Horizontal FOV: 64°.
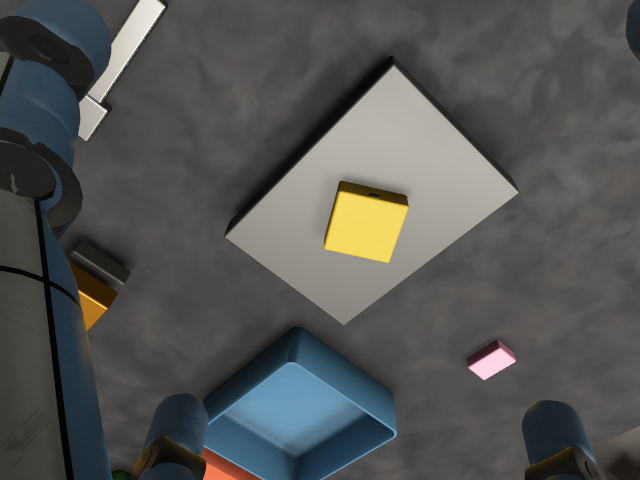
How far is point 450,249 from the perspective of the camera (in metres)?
0.43

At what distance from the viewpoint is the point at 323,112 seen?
1.221 feet

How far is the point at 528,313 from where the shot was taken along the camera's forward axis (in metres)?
0.46

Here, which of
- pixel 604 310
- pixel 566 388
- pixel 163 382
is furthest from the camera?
pixel 163 382

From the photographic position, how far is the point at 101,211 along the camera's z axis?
0.43m

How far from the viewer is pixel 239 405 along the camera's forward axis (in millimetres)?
551

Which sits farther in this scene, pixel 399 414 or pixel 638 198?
pixel 399 414

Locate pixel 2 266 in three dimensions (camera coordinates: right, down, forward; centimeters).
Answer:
(-3.4, 0.3, 5.5)

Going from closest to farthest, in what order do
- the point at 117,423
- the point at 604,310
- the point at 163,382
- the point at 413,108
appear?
the point at 413,108
the point at 604,310
the point at 163,382
the point at 117,423

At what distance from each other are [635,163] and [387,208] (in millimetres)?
193

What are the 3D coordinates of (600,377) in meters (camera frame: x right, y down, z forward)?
(0.274, 0.135, 0.499)

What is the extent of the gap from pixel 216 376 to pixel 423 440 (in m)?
0.24

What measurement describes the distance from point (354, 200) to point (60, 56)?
270 mm

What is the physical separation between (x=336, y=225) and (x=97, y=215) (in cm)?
21.4

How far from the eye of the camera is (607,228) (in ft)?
1.34

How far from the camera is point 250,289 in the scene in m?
0.47

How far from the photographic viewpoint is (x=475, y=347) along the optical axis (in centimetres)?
48.8

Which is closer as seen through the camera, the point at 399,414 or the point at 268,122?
the point at 268,122

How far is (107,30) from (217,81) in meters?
0.27

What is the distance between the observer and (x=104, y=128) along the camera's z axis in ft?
1.28

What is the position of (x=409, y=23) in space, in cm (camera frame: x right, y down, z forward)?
(5.9, -14.3, 33.6)

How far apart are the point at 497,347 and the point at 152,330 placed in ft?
1.09

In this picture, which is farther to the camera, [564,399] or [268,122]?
[564,399]
